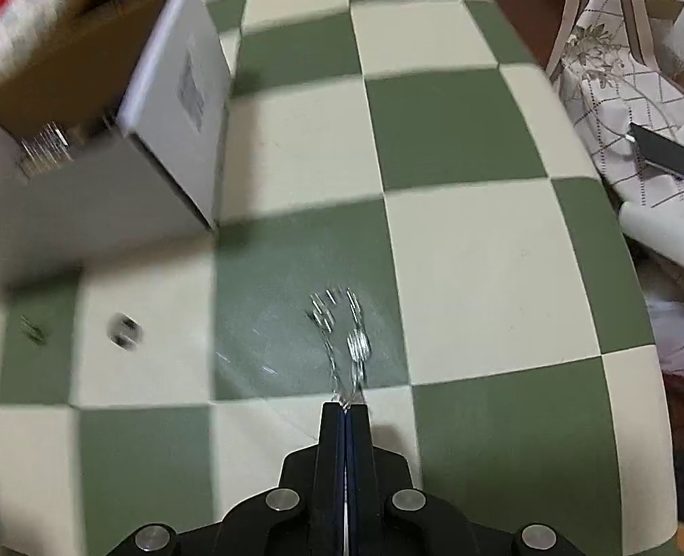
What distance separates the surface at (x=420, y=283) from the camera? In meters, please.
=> It's roughly 0.155 meters from the lens.
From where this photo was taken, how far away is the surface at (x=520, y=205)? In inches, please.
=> I'd estimate 6.4 inches.
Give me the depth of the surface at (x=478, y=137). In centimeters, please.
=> Somewhere near 17.9 centimeters.
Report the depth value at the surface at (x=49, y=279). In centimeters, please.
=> I'd estimate 18.9 centimeters.
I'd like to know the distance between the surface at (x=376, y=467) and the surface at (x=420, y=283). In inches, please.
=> They're about 3.2 inches apart.
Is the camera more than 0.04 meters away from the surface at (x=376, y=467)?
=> Yep.
